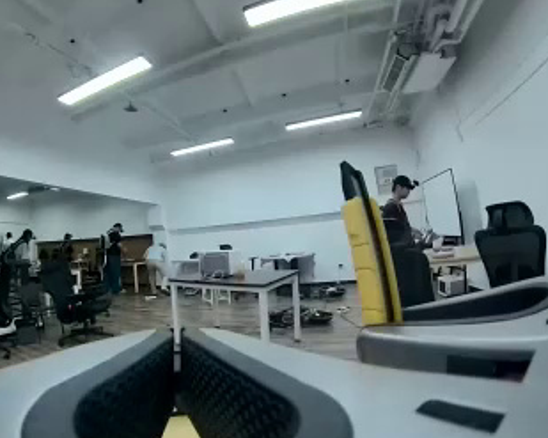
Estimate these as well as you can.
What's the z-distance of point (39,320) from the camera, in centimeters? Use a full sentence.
The distance between the lens and point (39,320) is 247.3 cm.
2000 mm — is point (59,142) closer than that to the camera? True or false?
False.
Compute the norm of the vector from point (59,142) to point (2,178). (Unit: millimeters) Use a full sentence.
Measured in 3D, the distance from point (59,142) to point (2,178) is 1141 mm.
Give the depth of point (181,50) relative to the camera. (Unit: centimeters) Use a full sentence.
In camera coordinates, point (181,50) has a depth of 282.7 cm.
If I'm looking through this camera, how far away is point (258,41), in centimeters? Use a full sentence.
In camera coordinates, point (258,41) has a depth of 289.0 cm.
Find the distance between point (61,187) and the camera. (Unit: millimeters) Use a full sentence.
The distance from the camera to point (61,187) is 3057 mm.
